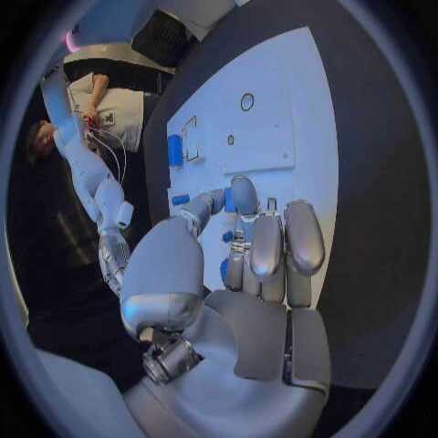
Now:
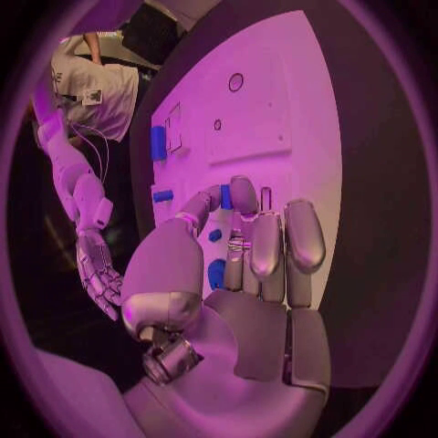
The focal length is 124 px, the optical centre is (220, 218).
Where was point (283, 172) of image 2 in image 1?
[287, 185]
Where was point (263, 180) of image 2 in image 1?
[269, 191]
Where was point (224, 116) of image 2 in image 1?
[237, 132]
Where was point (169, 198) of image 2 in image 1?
[185, 202]
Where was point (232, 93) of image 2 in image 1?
[243, 112]
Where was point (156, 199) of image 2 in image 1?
[174, 203]
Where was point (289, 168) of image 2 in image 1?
[292, 182]
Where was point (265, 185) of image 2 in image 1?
[272, 196]
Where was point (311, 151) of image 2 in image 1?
[312, 168]
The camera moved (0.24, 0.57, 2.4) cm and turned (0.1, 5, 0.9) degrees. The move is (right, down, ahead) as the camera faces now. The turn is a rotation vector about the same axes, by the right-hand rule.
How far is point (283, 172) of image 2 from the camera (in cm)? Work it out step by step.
In image 1: (287, 185)
Lens distortion: too large to triangulate
Depth by eye ≈ 11.1 cm
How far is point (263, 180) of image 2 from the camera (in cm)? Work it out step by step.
In image 1: (269, 191)
Lens distortion: too large to triangulate
Depth by eye ≈ 12.5 cm
